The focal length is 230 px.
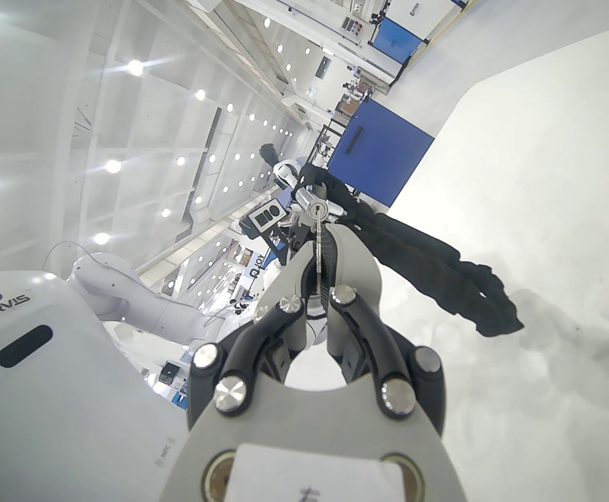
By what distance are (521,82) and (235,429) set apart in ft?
2.08

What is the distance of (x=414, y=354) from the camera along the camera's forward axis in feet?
0.23

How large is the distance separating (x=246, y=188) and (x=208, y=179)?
103.6 centimetres

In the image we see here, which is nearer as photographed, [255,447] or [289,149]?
[255,447]

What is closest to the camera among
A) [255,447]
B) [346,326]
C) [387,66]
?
[255,447]

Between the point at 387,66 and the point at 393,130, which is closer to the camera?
the point at 393,130

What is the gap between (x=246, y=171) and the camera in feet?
20.01

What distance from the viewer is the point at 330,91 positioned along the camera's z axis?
5783 millimetres

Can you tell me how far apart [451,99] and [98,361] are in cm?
298.3

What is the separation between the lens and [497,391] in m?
0.21

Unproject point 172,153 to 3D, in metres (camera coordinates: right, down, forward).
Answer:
(-2.495, -1.587, 4.143)

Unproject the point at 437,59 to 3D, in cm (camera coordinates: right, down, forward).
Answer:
(189.8, -260.2, 317.5)

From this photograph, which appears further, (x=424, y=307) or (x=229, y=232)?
(x=229, y=232)

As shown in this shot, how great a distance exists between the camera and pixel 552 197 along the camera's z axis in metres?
0.25

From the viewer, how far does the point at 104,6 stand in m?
2.16

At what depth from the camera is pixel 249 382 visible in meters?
0.06

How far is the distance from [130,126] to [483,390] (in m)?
4.47

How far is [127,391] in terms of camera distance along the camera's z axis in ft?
1.05

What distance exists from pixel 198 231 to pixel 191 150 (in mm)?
1978

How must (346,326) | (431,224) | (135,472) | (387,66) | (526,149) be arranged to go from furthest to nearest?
(387,66) → (431,224) → (526,149) → (135,472) → (346,326)

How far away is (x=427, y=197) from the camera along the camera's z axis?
0.53 meters

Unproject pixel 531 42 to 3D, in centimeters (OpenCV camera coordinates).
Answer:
(152.4, -132.7, 136.4)

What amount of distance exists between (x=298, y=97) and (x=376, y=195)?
587.3 centimetres
